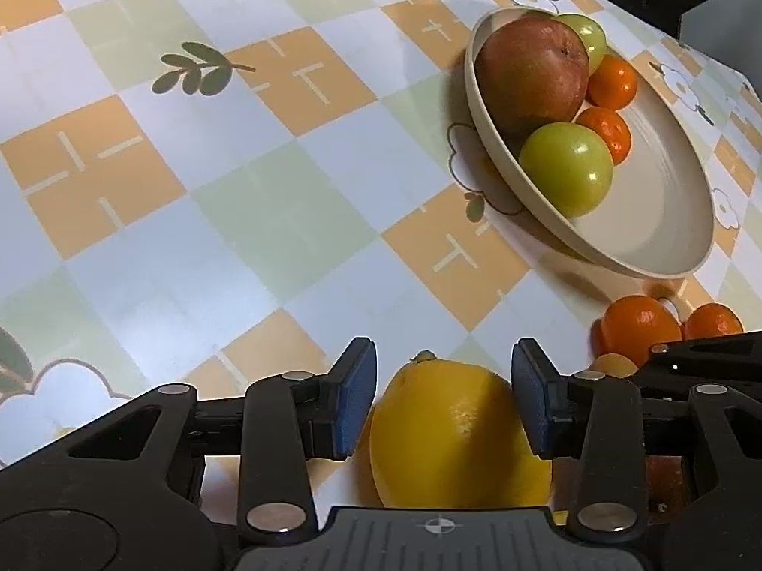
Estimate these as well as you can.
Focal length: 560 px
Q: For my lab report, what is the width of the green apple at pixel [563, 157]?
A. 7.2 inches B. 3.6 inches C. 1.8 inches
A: C. 1.8 inches
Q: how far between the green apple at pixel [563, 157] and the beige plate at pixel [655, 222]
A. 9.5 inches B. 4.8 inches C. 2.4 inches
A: B. 4.8 inches
